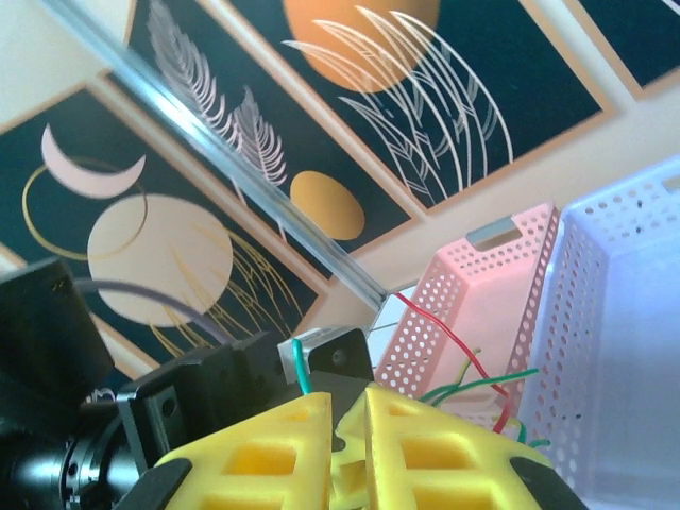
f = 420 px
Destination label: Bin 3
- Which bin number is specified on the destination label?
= The destination label specifies bin 3.
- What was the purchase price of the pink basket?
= The purchase price of the pink basket cannot be determined from the photo.
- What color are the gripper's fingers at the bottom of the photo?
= The gripper's fingers are yellow.
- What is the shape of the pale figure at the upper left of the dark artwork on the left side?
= The pale figure has the shape of a crescent.
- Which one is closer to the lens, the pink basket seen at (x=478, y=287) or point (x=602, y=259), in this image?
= point (x=602, y=259)
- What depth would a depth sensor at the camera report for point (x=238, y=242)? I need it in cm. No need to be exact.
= 86
